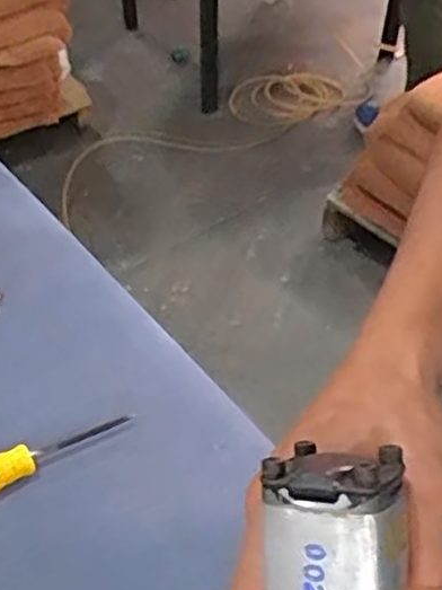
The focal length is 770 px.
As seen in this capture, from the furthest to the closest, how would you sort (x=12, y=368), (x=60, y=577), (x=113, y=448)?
1. (x=12, y=368)
2. (x=113, y=448)
3. (x=60, y=577)

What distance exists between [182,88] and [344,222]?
3.217ft

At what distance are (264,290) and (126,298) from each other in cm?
111.1

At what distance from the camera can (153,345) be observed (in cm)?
71.8

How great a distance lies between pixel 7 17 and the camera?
2.03 m

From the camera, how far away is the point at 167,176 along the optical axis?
2165 mm

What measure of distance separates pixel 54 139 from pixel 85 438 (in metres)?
1.82

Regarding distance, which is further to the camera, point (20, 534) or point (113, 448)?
point (113, 448)

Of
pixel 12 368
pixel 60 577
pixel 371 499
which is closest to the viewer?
pixel 371 499

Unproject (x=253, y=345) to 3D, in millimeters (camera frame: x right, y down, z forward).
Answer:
(69, 115, 1717)

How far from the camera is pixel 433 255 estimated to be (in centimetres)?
34.2

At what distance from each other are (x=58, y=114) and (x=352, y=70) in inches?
35.68

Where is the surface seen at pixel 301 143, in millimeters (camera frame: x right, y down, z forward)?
(218, -409, 2252)

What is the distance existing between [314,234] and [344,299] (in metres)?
0.23

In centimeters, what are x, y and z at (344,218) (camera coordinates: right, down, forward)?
(28.4, -17.1, 187.9)

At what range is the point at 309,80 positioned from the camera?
245.3cm

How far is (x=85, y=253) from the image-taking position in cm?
79.7

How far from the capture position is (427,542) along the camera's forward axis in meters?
0.28

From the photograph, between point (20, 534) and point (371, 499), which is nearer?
point (371, 499)

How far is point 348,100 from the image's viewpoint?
2.34 m

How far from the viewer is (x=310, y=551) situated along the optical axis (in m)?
0.24

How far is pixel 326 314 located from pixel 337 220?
23.1cm

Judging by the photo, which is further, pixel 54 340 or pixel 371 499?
pixel 54 340
